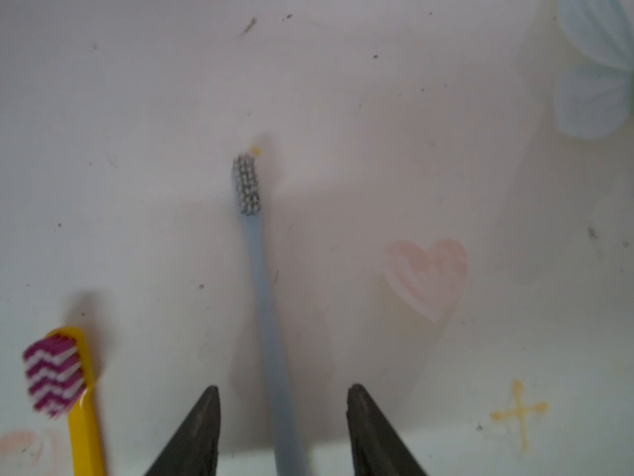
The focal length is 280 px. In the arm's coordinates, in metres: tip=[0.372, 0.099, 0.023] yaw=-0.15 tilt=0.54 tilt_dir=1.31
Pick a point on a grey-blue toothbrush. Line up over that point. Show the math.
Grey-blue toothbrush: pixel (289, 452)
Spot straight below the gripper: (283, 380)
Error right in the picture ≈ 0.004 m
Error up in the picture ≈ -0.025 m
Picture right, in the arm's axes = (cos(yaw), sin(yaw)) = (cos(-0.15), sin(-0.15)) = (0.989, -0.149)
Picture up, in the arm's axes = (-sin(yaw), cos(yaw)) = (0.149, 0.989)
Move = error right × picture right + error up × picture up = 0.004 × (0.989, -0.149) + (-0.025) × (0.149, 0.989) = (0.000, -0.025) m
Goal = tip + move = (0.372, 0.099) + (0.000, -0.025) = (0.372, 0.074) m
Distance to move = √(0.000² + (-0.025)²) = 0.025 m
Already lined up (within 0.02 m)? 0.025 ≥ 0.02, so no
